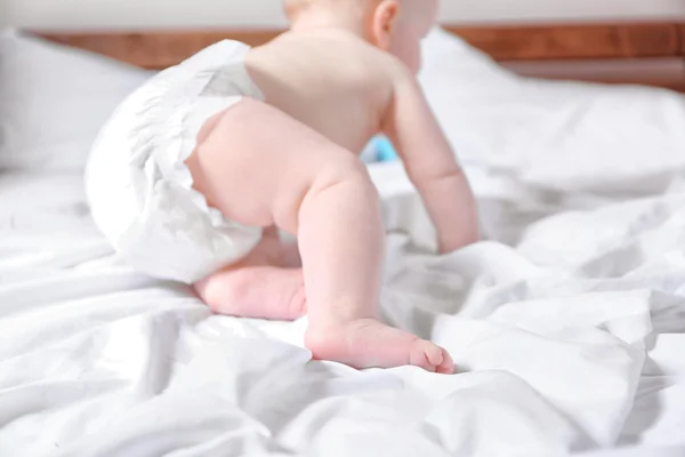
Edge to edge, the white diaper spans seven inches.
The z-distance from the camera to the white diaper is forty-one inches.
